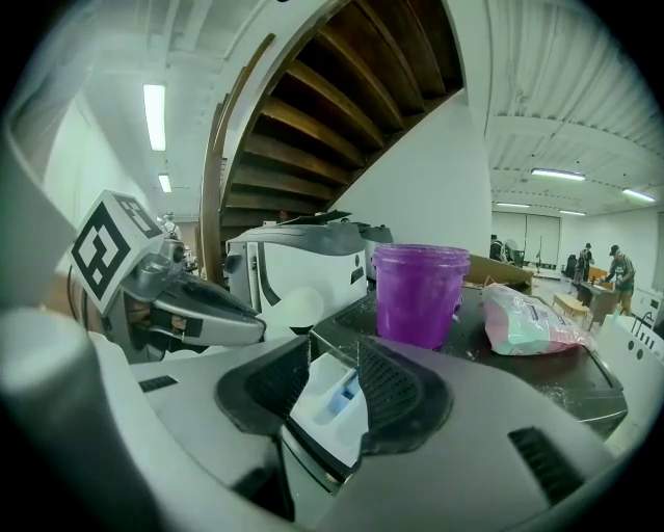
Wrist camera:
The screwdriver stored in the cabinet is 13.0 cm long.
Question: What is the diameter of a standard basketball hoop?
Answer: 18 inches (about 46 cm)

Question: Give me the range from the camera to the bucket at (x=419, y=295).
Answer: Somewhere near 206 mm.

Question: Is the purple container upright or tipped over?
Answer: It is standing upright.

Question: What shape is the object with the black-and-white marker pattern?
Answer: A cube

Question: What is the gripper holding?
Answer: Nothing

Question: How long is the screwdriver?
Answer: The screwdriver is 13.0 cm long.

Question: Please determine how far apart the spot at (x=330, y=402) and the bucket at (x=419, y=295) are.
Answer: It comes to 214 mm.

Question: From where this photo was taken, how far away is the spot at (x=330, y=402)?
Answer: Somewhere near 204 mm.

